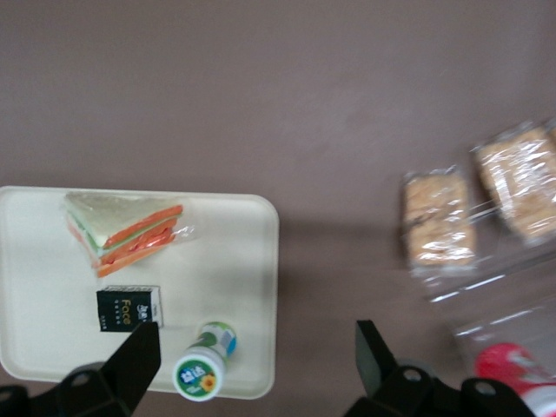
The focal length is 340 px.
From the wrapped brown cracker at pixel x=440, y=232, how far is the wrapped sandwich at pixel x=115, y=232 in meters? Approx. 0.338 m
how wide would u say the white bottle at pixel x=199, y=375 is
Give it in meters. Approx. 0.043 m
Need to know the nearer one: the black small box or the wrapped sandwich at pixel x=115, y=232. The wrapped sandwich
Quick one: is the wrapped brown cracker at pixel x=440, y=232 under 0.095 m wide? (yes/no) Yes
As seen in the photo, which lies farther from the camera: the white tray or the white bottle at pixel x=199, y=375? The white tray
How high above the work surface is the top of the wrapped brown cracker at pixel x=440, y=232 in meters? Approx. 0.059 m
